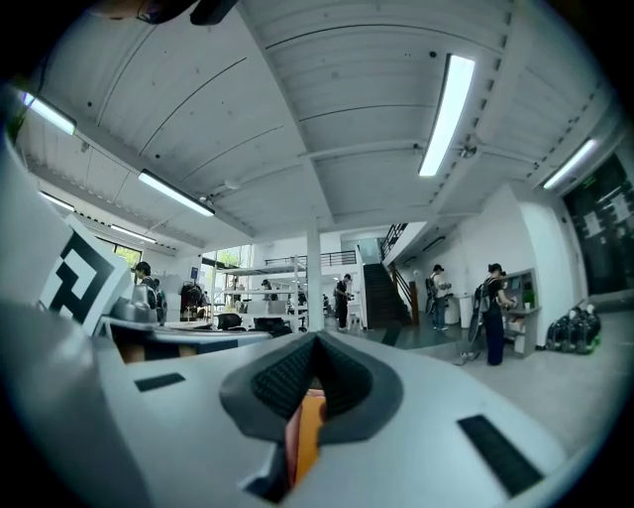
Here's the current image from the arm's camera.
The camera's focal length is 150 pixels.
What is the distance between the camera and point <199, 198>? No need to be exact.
201 centimeters
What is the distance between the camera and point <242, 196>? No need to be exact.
218 centimeters
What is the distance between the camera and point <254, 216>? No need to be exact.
281 centimeters
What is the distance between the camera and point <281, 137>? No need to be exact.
128 centimeters
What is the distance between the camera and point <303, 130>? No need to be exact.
122 centimeters
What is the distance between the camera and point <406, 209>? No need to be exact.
255 centimeters
